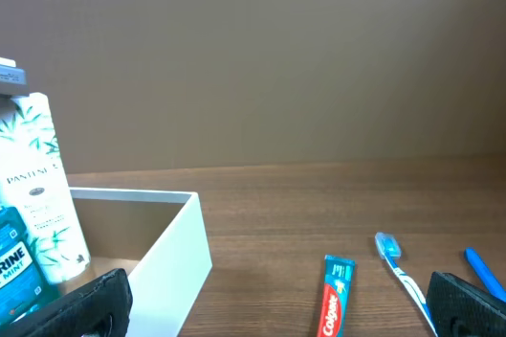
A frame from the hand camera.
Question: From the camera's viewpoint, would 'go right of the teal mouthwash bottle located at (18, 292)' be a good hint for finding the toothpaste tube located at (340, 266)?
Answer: yes

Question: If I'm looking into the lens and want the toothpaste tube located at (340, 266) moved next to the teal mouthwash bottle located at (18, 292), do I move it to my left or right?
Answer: right

